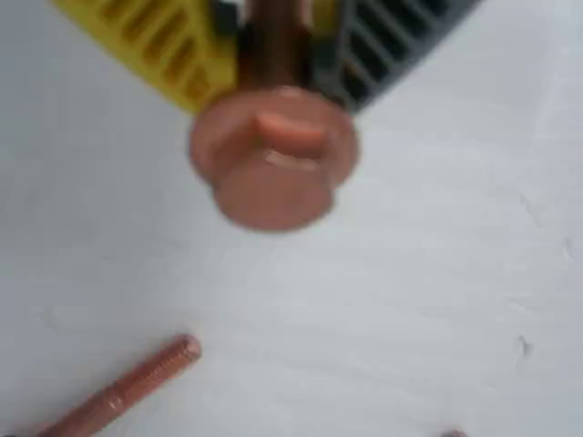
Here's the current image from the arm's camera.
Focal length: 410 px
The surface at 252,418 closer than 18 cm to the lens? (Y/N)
N
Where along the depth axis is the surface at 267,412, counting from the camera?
Maybe 0.225 m.
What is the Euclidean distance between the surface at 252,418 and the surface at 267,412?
I'd say 0.008 m.
